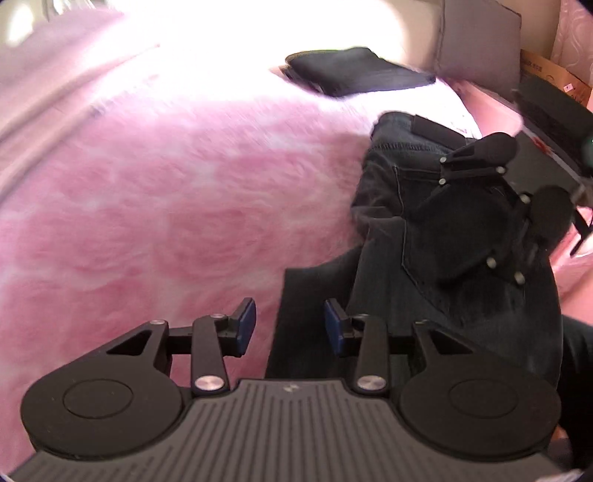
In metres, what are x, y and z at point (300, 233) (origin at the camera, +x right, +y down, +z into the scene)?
(0.007, -0.008, 0.254)

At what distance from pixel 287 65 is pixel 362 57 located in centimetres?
18.2

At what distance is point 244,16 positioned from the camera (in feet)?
2.424

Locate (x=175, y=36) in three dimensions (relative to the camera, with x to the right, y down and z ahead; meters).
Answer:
(-0.379, -0.661, 0.644)

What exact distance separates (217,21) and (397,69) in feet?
2.391

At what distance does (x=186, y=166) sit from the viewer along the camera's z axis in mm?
298

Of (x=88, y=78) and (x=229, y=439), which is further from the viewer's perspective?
(x=88, y=78)

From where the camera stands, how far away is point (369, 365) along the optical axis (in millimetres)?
70

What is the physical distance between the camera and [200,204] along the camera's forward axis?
0.258 m

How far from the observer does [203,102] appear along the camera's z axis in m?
0.428

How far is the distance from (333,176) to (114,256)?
248mm

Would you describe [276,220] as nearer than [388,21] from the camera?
Yes

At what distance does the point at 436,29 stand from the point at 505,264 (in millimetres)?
903

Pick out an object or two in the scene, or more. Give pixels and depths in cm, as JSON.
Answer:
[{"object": "folded dark garment", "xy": [352, 69], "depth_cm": 47.1}]

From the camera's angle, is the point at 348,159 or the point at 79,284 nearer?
the point at 79,284

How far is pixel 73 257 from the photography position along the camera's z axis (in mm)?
209

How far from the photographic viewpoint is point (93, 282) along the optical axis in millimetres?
193

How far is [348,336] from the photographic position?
99mm
